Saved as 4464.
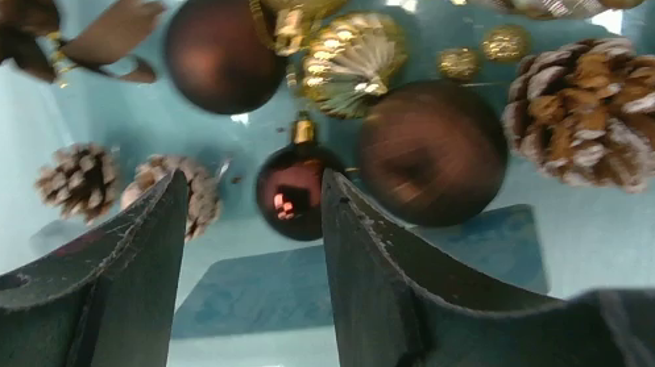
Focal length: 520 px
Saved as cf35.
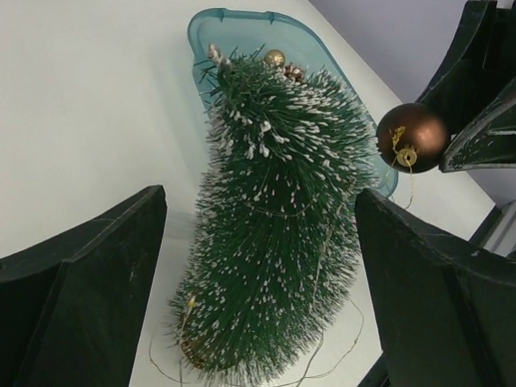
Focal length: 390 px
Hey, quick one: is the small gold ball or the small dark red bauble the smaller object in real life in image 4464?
the small gold ball
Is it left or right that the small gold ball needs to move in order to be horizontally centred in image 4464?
left
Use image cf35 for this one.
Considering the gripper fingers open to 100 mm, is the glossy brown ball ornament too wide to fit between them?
no
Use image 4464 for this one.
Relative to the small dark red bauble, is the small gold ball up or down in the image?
up
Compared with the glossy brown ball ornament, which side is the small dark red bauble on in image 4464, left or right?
right
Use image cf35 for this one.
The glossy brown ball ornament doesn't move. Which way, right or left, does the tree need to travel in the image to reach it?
right
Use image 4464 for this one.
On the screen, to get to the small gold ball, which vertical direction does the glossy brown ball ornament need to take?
up
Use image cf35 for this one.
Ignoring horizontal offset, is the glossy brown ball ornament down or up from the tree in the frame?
up
